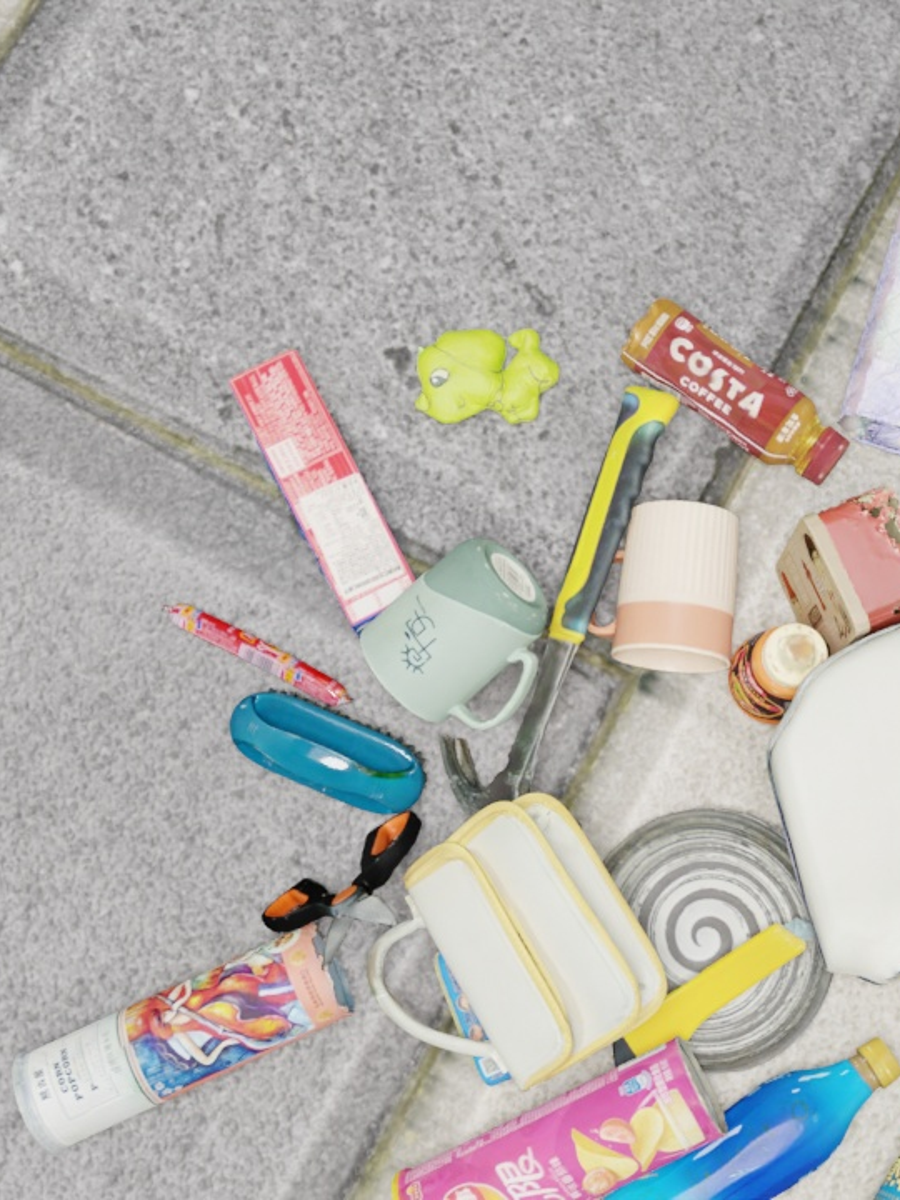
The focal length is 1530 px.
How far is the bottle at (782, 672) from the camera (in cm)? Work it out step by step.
Edge pixels: (807, 624), (742, 711)
True size across the view: about 7.3 cm
Size in the image = sqrt((807 - 742)^2 + (711 - 624)^2) = 109 px
Distance from the camera = focal length * true size / size in the image = 1530 * 7.3 / 109 = 102.5 cm
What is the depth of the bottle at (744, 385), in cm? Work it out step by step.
Edge pixels: (635, 323), (834, 465)
True size across the view: about 17.8 cm
Size in the image = sqrt((834 - 635)^2 + (465 - 323)^2) = 244 px
Distance from the camera = focal length * true size / size in the image = 1530 * 17.8 / 244 = 111.6 cm
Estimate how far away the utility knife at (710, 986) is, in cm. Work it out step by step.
Edge pixels: (615, 1064), (800, 922)
True size across the view: about 15.7 cm
Size in the image = sqrt((800 - 615)^2 + (1064 - 922)^2) = 233 px
Distance from the camera = focal length * true size / size in the image = 1530 * 15.7 / 233 = 103.1 cm
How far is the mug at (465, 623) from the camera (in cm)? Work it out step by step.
Edge pixels: (393, 698), (533, 574)
True size across the view: about 12.4 cm
Size in the image = sqrt((533 - 393)^2 + (698 - 574)^2) = 187 px
Distance from the camera = focal length * true size / size in the image = 1530 * 12.4 / 187 = 101.5 cm
